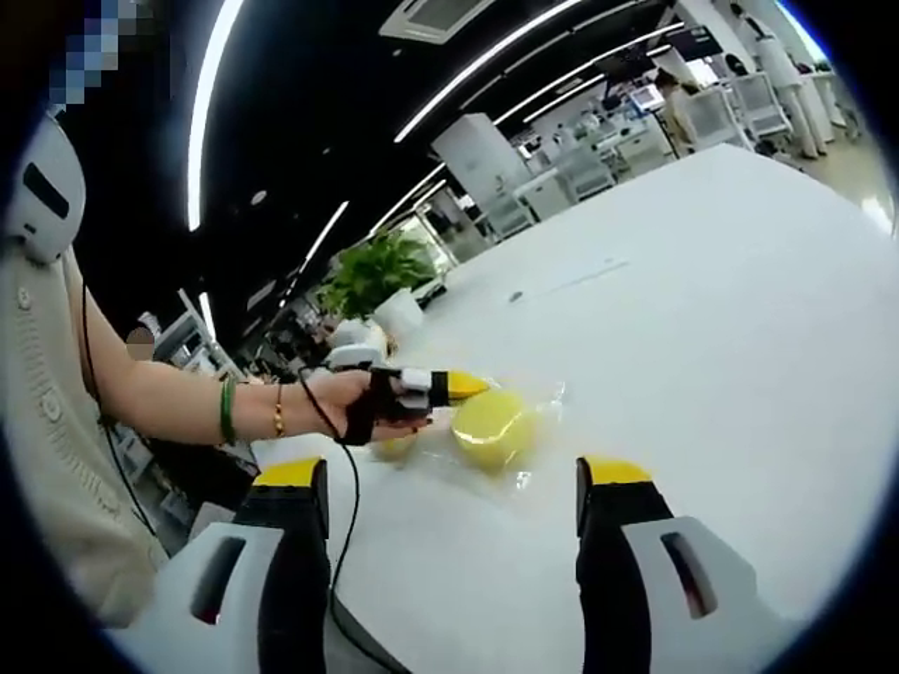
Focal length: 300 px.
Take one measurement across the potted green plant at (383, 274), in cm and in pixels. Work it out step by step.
Real size ≈ 34.8 cm
Endpoints: (325, 286), (430, 265)
Size in the image = √((430 − 325)² + (286 − 265)²) = 107 px
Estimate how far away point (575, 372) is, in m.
0.307
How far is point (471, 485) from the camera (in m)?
0.272
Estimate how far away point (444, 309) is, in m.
0.906
